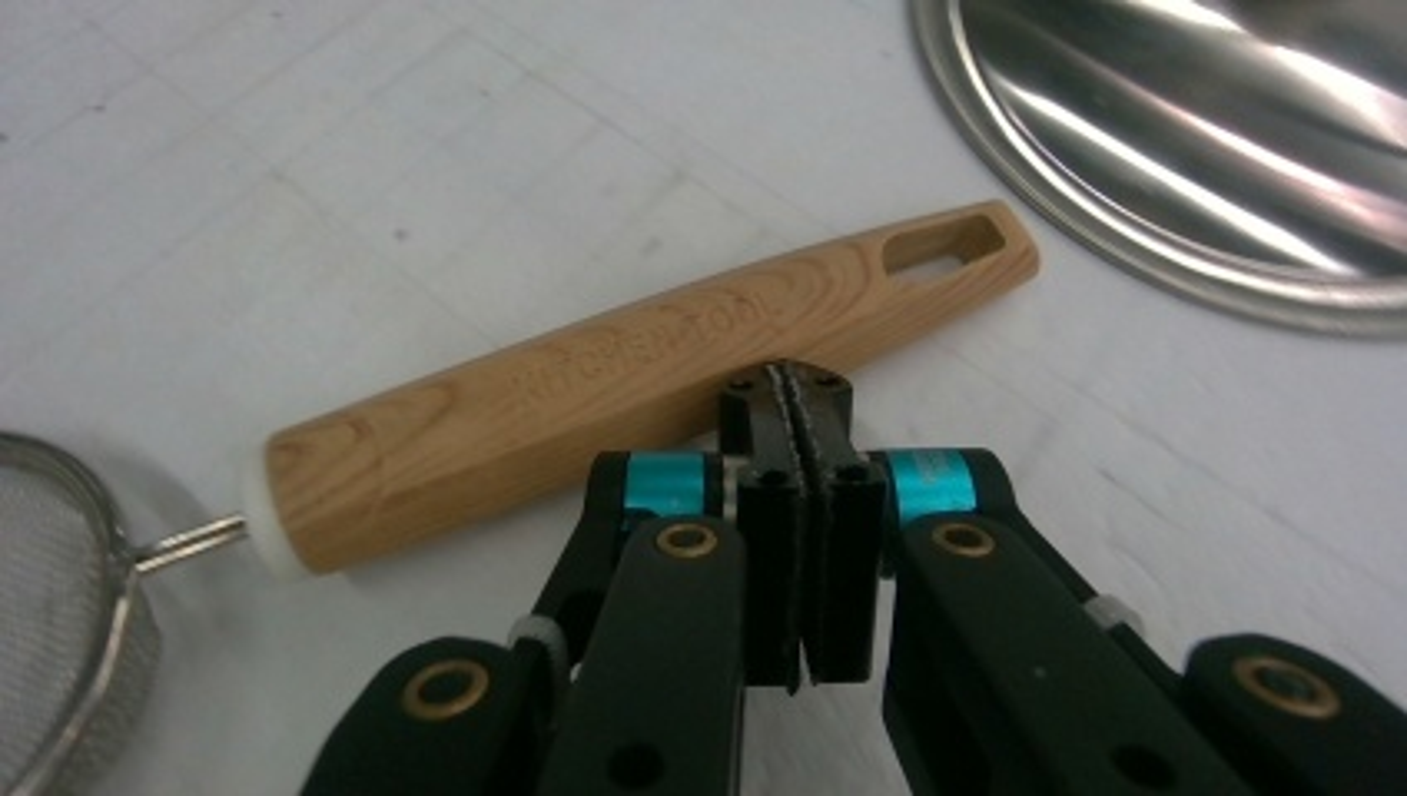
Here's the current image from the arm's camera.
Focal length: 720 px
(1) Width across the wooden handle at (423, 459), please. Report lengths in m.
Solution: 0.018 m
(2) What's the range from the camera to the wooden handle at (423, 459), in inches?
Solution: 3.7 in
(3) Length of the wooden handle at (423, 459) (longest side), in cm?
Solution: 11.9 cm
